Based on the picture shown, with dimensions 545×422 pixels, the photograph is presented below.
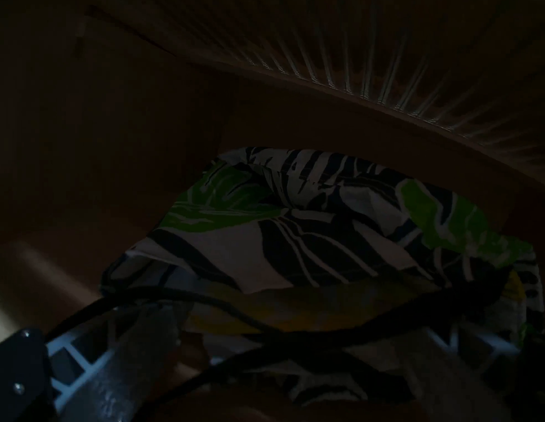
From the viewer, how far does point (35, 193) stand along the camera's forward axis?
0.172 meters

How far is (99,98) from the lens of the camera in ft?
0.618

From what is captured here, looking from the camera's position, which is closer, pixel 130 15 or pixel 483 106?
pixel 483 106

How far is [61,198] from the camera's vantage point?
0.192 meters

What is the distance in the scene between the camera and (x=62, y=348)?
60mm

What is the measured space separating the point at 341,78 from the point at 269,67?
2.23 inches

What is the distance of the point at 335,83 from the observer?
182mm

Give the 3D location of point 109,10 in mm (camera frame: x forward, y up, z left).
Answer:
(151, 129, 104)

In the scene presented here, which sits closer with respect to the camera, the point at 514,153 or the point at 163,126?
the point at 514,153

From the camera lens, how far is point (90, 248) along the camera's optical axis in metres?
0.170

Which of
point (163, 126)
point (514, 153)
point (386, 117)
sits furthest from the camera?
point (163, 126)

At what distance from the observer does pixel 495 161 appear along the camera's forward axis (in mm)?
172

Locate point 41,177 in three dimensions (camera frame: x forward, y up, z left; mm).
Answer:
(171, 25, 162)

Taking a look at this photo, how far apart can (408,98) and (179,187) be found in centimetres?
24.7

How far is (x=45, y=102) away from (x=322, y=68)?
7.06 inches

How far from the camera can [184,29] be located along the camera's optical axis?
175mm

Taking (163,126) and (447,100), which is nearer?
(447,100)

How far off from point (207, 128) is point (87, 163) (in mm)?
138

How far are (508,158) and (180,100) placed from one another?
0.918 feet

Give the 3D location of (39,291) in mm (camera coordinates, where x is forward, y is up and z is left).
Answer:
(123, -41, 121)

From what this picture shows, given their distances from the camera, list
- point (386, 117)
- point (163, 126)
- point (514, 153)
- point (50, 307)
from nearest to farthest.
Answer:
point (50, 307)
point (514, 153)
point (386, 117)
point (163, 126)

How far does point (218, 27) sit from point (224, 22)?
0.035 ft

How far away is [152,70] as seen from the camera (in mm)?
217
